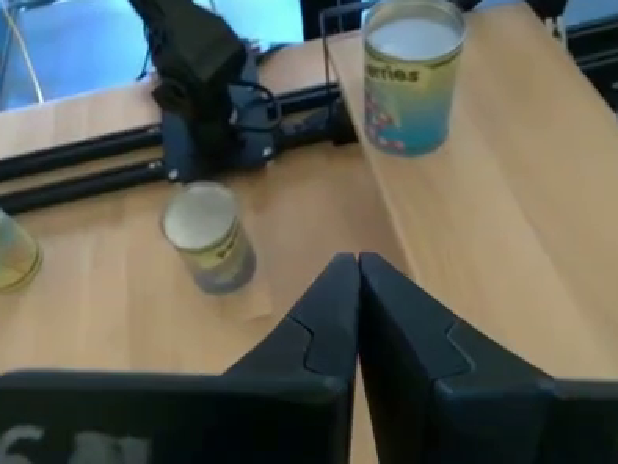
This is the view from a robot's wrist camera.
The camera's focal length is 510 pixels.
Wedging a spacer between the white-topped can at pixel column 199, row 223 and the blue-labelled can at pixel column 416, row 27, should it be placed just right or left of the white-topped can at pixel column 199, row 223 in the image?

right

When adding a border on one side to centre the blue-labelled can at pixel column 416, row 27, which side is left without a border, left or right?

left

